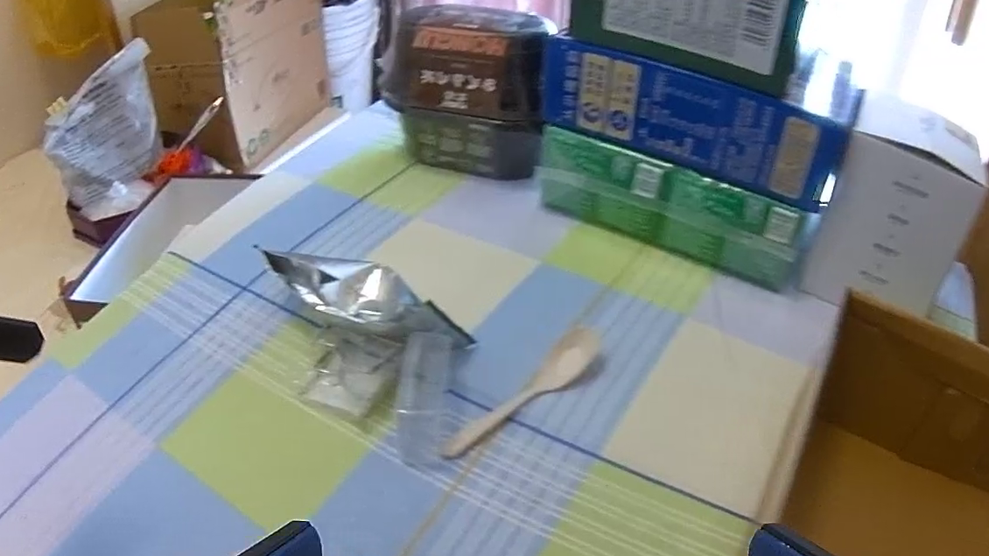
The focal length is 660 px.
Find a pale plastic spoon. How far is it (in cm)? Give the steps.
Position in the image: (528, 392)
Endpoints: (477, 443), (597, 334)
Size in pixels = √((597 − 477)² + (443 − 334)²) = 162 px
Actual size ≈ 13.0 cm
Distance from the camera = focal length × actual size ÷ size in pixels = 660 × 13.0 ÷ 162 = 53.0 cm
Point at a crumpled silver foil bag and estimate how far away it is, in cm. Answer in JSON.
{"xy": [353, 293], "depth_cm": 50.0}
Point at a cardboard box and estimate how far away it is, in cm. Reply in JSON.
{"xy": [967, 458], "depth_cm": 43.5}
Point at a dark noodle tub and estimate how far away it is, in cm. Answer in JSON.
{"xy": [466, 90], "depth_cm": 62.4}
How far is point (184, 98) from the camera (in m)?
1.137
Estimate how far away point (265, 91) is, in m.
1.235
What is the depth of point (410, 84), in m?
0.636
